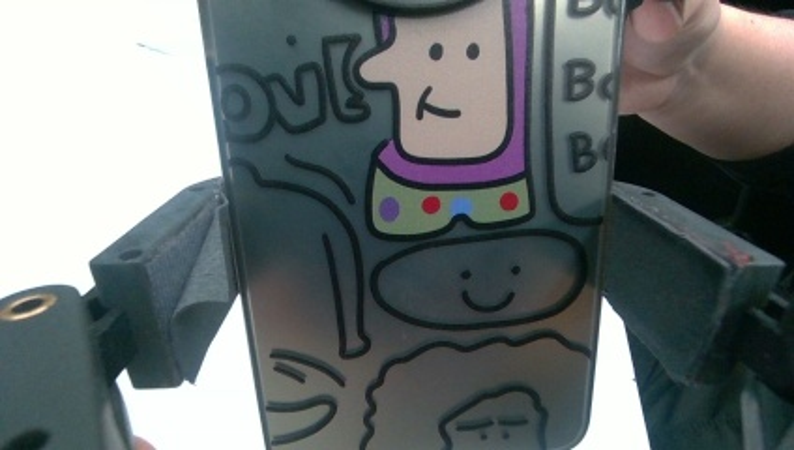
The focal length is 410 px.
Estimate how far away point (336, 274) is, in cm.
7.7
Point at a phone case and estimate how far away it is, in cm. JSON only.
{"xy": [414, 113], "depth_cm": 7.2}
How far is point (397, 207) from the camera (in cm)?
7.5
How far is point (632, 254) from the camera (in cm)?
7.9
